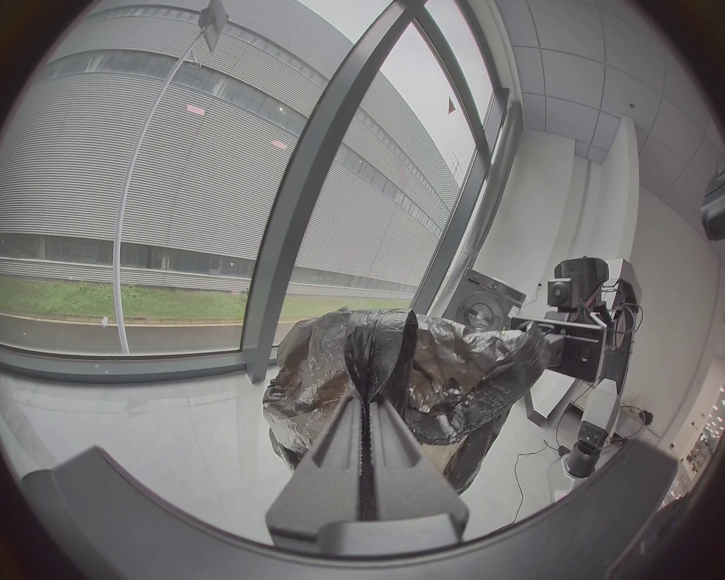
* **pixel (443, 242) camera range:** 1557 millimetres
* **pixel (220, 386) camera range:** 610 millimetres
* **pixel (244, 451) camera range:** 437 millimetres
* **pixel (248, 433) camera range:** 500 millimetres
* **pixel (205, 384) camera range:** 583 millimetres
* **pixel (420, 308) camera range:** 1669 millimetres
